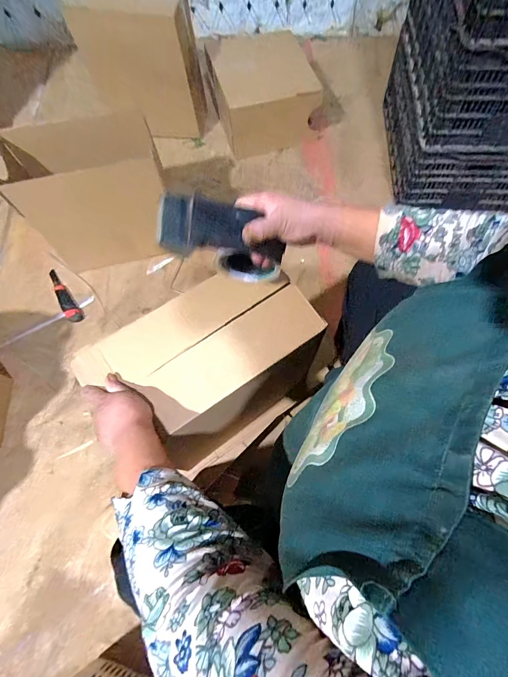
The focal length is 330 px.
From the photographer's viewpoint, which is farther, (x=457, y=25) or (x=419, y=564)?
(x=457, y=25)

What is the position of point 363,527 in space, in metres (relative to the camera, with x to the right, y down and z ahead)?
(0.058, 0.100, 0.159)

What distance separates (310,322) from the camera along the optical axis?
523mm

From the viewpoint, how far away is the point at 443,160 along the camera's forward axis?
936mm

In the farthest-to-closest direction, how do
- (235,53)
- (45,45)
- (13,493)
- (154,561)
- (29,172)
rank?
(45,45) → (235,53) → (29,172) → (13,493) → (154,561)

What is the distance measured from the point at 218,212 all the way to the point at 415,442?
329 mm

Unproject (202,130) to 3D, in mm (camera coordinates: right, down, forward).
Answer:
(-176, -755, 1305)

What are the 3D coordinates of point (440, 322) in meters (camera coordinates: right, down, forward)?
(0.133, -0.010, 0.223)

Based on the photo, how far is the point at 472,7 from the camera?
0.656 meters

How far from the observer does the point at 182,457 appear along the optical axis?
2.390 feet

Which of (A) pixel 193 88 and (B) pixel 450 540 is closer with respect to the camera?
(B) pixel 450 540

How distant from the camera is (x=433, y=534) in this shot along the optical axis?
0.414ft

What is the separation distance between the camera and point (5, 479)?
88.1cm

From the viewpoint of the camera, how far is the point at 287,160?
50.56 inches

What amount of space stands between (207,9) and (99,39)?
70.5 centimetres

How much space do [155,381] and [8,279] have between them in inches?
36.52

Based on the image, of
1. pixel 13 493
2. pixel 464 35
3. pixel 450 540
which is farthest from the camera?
pixel 13 493

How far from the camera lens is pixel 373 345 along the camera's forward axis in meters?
0.276

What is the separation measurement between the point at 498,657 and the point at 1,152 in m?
1.253

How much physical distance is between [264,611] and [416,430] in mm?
142

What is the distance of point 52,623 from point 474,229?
1.063 m

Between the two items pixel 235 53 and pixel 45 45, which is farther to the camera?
pixel 45 45

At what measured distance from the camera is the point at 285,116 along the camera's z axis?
1201mm
